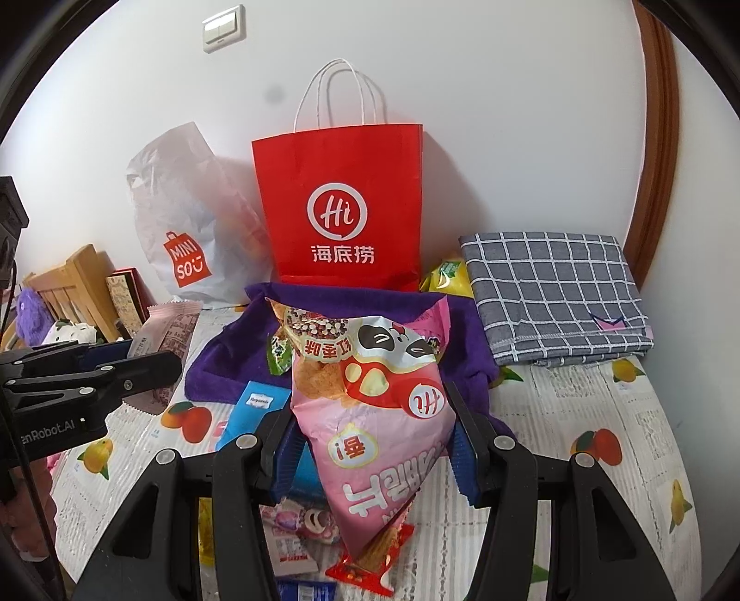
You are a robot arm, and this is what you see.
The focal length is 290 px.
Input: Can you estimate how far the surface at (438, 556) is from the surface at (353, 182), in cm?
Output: approximately 41 centimeters
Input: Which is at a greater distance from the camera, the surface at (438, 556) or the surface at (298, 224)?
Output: the surface at (298, 224)
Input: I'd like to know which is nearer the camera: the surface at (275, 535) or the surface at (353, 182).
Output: the surface at (275, 535)
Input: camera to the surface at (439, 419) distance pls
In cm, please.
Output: approximately 8 centimeters
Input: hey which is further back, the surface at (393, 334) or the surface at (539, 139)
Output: the surface at (539, 139)
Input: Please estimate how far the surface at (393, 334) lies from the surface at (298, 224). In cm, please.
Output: approximately 33 centimeters
